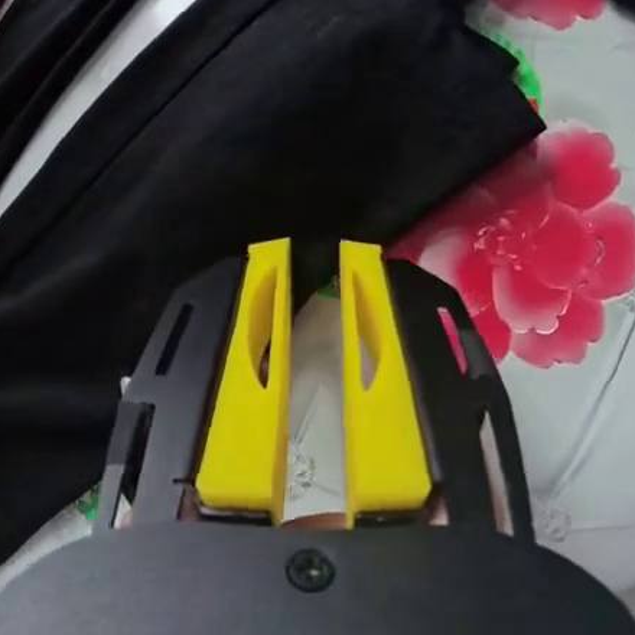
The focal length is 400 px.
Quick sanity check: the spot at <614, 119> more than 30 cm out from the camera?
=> nope
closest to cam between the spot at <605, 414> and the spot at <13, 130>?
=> spot at <605, 414>
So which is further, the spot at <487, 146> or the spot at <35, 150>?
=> spot at <35, 150>
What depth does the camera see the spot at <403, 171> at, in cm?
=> 18.0
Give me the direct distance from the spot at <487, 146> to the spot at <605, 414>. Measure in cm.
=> 13.9
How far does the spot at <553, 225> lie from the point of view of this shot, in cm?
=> 17.1
